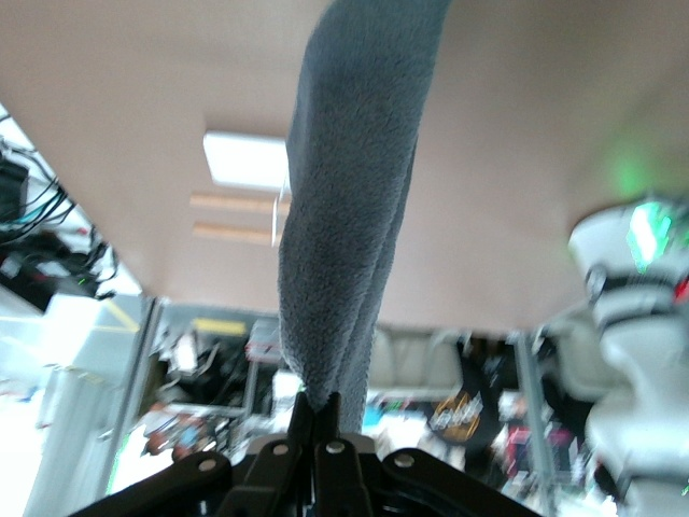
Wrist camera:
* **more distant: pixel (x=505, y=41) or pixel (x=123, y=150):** pixel (x=123, y=150)
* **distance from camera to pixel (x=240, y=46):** 48.0 cm
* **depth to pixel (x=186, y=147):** 63.6 cm
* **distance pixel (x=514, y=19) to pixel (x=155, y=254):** 84.6 cm
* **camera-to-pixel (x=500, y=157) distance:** 60.7 cm
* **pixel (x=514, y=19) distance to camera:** 43.1 cm
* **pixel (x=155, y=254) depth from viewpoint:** 95.9 cm
